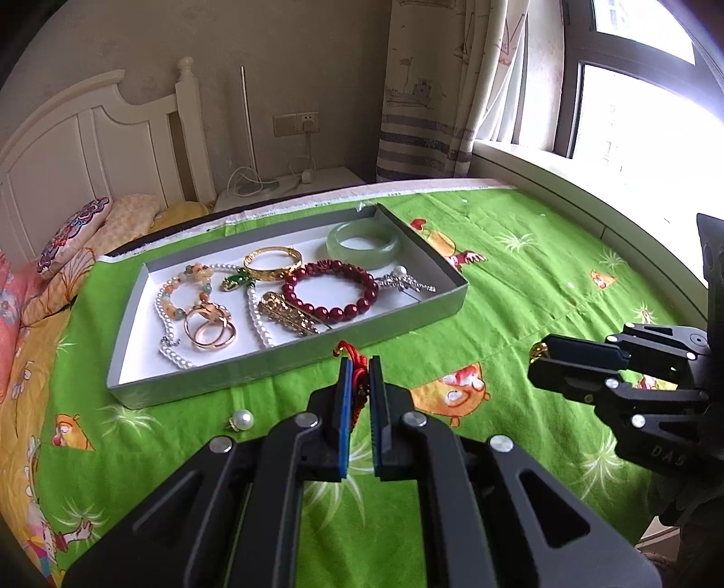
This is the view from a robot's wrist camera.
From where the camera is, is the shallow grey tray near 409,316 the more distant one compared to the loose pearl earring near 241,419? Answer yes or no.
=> Yes.
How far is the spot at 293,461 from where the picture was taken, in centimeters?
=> About 6.2 centimeters.
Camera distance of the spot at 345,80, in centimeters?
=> About 82.1 centimeters.
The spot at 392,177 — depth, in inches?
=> About 32.3 inches.
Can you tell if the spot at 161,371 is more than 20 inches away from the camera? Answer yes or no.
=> No.
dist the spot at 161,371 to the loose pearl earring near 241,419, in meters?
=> About 0.093 meters.
